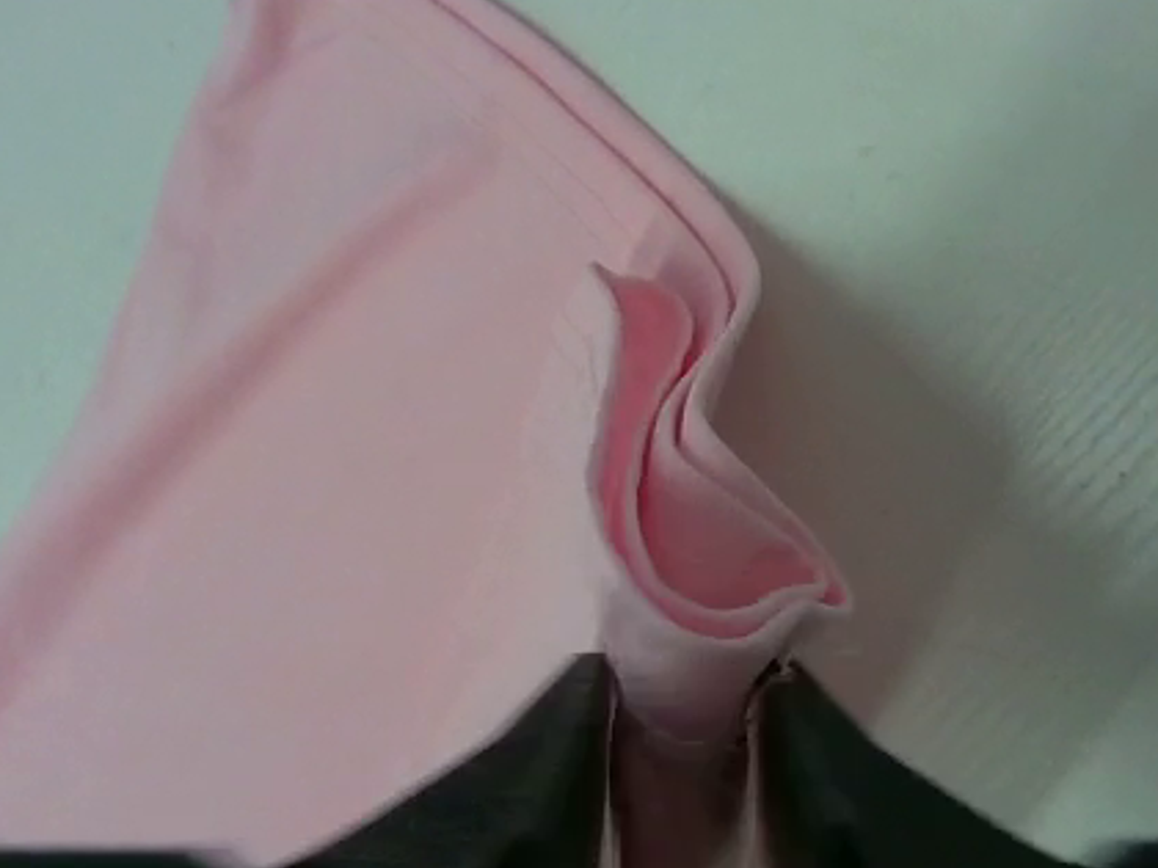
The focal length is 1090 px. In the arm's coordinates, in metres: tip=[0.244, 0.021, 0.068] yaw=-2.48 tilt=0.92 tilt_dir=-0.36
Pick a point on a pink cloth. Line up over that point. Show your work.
Pink cloth: pixel (437, 310)
Where the gripper would land: (665, 664)
Gap right in the image ≈ -0.116 m
Gap up in the image ≈ 0.058 m
Image right, in the arm's axes = (cos(yaw), sin(yaw)) = (cos(-2.48), sin(-2.48)) = (-0.789, -0.614)
Image up, in the arm's axes = (-sin(yaw), cos(yaw)) = (0.614, -0.789)
Move = gap right × image right + gap up × image up = -0.116 × (-0.789, -0.614) + 0.058 × (0.614, -0.789) = (0.127, 0.025) m
Goal = tip + move = (0.244, 0.021) + (0.127, 0.025) = (0.371, 0.046) m
Distance to move = √(0.127² + 0.025²) = 0.129 m
Lined up before the move (within 0.02 m)? 0.129 ≥ 0.02, so no
